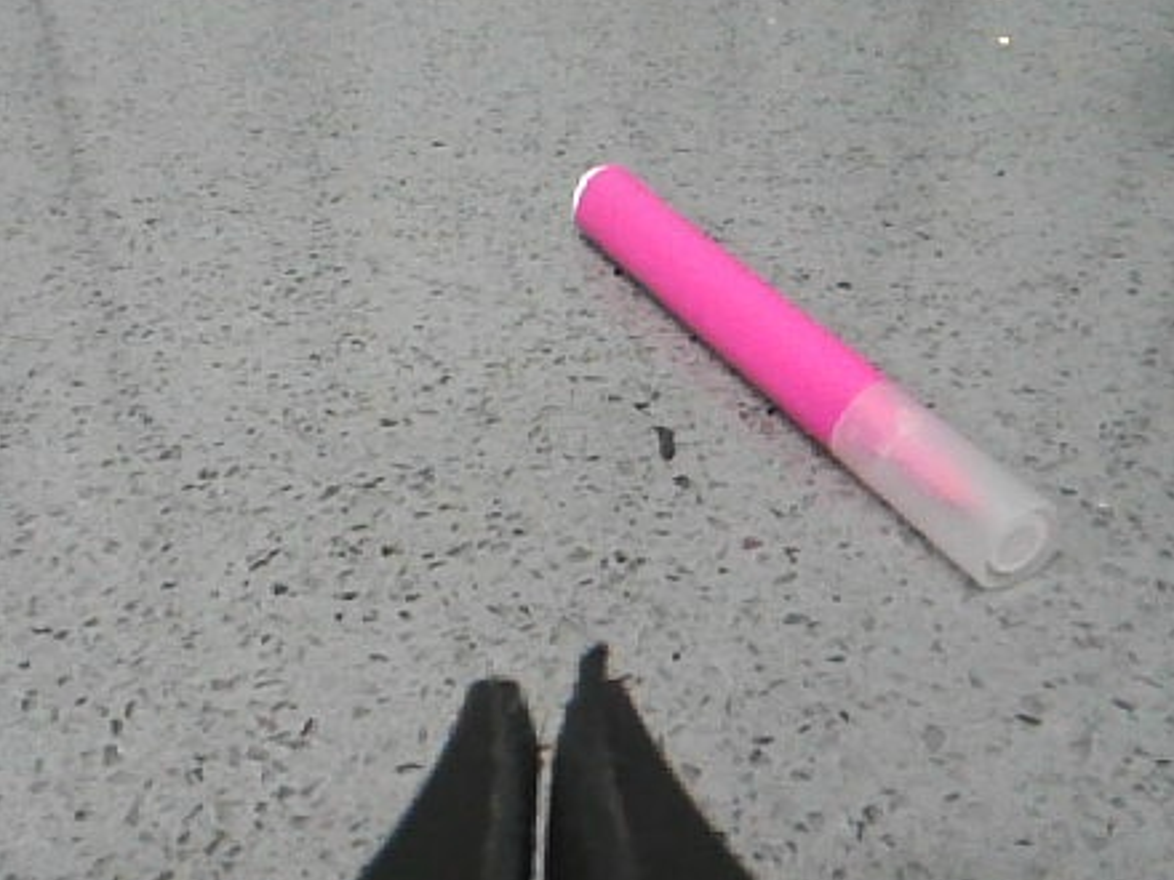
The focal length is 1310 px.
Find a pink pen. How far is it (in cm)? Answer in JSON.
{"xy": [961, 500], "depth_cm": 19.3}
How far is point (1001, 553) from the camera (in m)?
0.192
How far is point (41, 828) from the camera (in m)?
0.163
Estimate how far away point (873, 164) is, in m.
0.309
